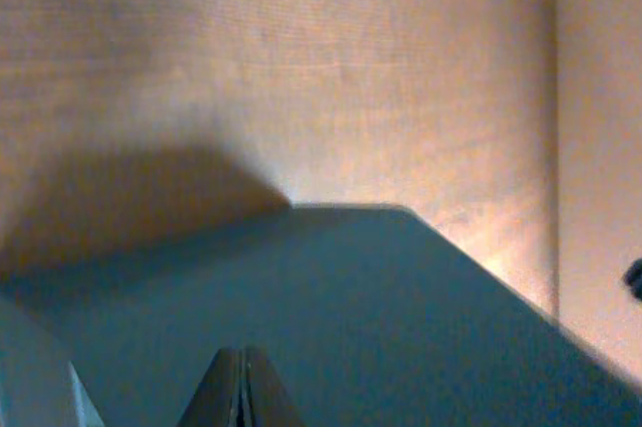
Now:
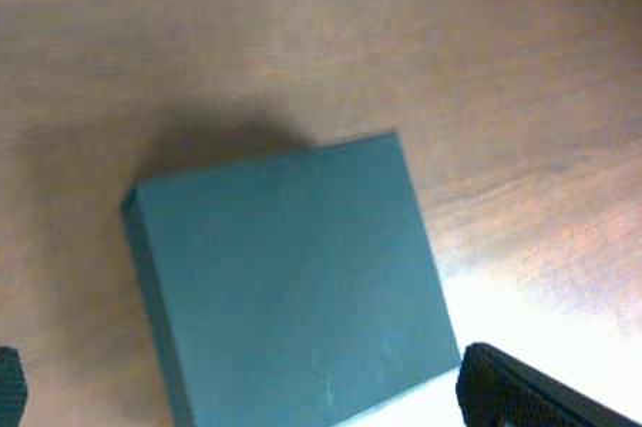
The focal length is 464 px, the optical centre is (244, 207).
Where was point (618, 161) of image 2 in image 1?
[497, 213]
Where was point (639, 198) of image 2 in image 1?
[503, 249]
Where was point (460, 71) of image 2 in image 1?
[415, 106]
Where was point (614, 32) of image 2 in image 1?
[514, 85]
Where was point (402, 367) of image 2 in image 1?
out of view
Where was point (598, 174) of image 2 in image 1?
[485, 226]
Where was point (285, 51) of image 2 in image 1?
[260, 43]
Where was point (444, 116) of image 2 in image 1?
[397, 156]
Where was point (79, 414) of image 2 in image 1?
out of view
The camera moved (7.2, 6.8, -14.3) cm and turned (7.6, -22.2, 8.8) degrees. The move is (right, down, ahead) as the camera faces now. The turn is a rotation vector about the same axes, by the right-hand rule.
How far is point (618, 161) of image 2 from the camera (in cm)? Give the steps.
Same point in image 1: (497, 213)
Lens distortion: small
With the camera's turn undone = (497, 213) rotated by (-7.6, 22.2, -8.8) degrees = (818, 218)
Shift in x = 818 - 618 = 200 px
Pixels from centre = 818 - 244 = 574 px
Depth = (focal length * move right - pixels from centre * move ahead) / shift = (464 * 7.2 - 574 * (-14.3)) / 200 = (3340.8 - (-8208.2)) / 200 = 11549 / 200 = 57.7 cm
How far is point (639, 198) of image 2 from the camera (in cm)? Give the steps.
Same point in image 1: (503, 249)
Lens distortion: too large to triangulate
Estimated depth ~ 58.3 cm
